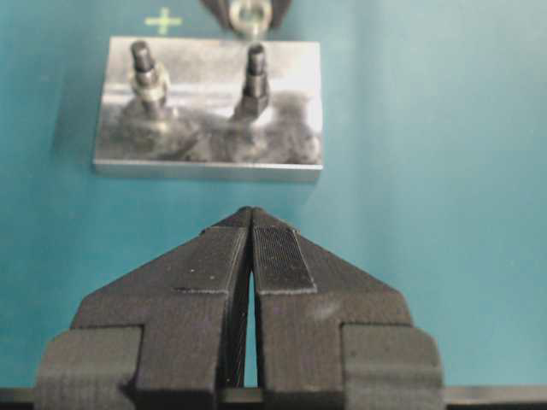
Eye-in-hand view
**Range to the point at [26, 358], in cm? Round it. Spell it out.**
twenty-nine centimetres

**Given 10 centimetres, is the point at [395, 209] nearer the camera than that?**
no

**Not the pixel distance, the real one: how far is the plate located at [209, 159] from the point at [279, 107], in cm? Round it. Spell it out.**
five centimetres

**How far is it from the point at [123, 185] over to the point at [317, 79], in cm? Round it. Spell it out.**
thirteen centimetres

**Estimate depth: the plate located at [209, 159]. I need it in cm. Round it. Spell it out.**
thirty-one centimetres

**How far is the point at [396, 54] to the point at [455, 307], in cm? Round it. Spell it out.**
seventeen centimetres

